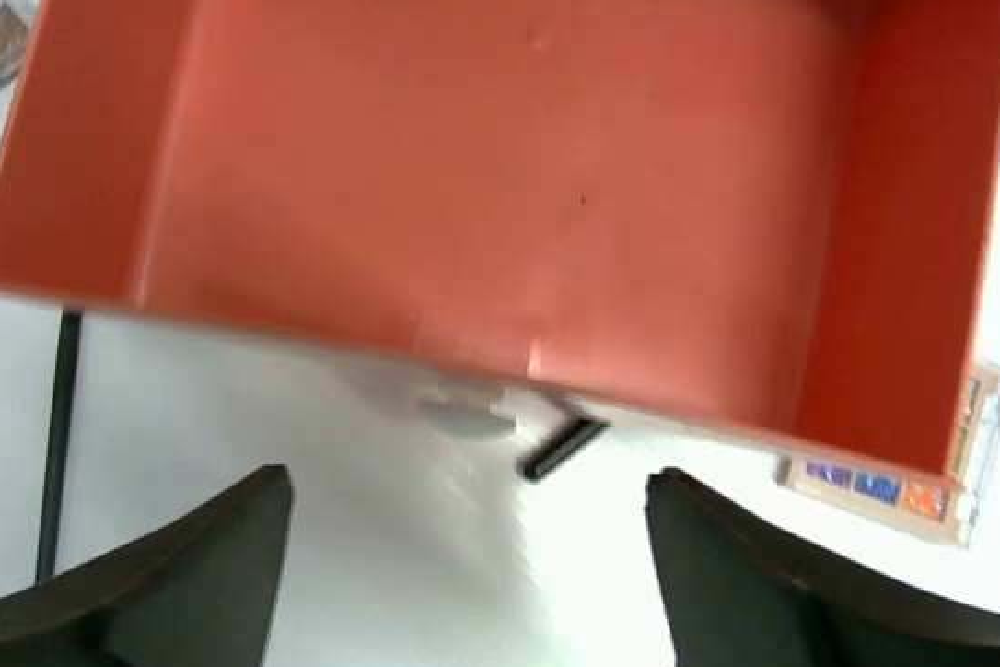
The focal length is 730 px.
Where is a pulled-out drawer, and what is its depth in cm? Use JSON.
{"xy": [487, 131], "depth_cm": 19.0}
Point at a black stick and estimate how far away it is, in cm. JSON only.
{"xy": [56, 452], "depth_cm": 24.3}
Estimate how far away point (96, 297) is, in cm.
16.3
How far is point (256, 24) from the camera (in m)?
0.19
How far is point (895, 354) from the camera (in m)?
0.15
